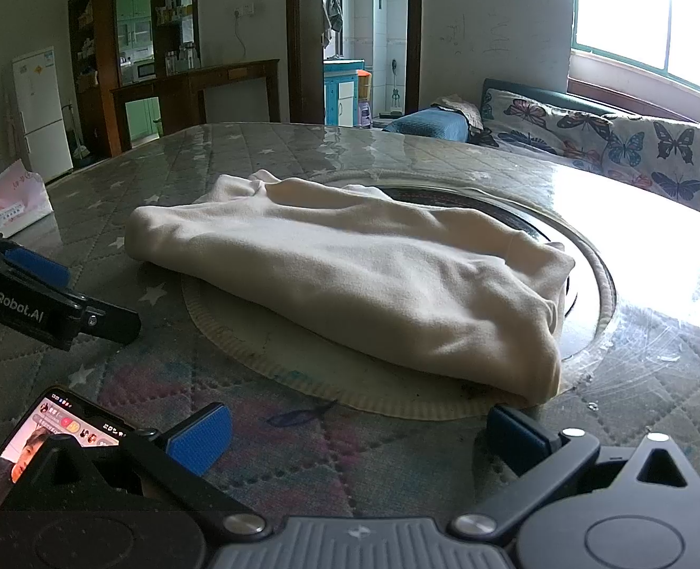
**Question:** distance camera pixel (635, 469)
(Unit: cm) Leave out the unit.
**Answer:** 5.9

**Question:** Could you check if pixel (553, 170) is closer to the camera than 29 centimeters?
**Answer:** Nope

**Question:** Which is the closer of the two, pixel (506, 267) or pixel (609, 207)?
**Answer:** pixel (506, 267)

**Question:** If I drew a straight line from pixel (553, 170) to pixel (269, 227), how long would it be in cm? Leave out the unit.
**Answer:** 40.6

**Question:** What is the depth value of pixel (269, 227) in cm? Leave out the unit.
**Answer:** 26.4

